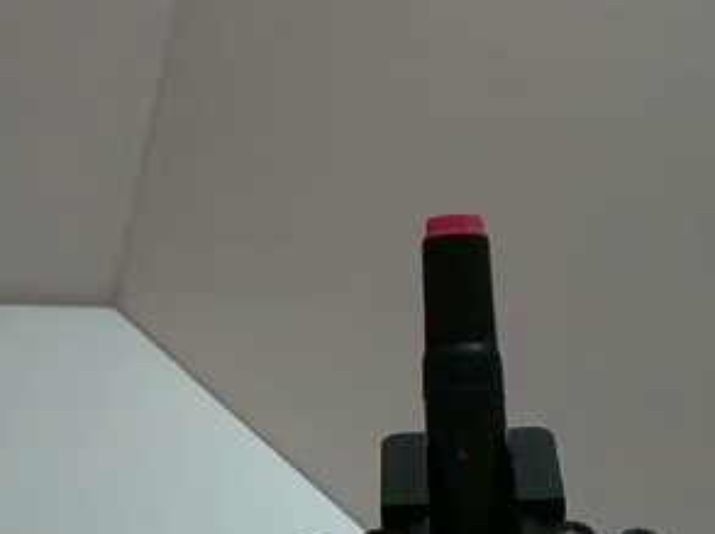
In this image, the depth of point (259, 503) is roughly 565 mm.
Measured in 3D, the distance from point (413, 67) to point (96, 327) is 348 mm.
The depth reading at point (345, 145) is 606 mm.
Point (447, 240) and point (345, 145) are 447 mm apart.
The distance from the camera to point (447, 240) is 165 mm.
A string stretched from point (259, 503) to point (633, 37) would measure 329 mm.
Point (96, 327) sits 762 mm from the camera.
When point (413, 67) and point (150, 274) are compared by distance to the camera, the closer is point (413, 67).
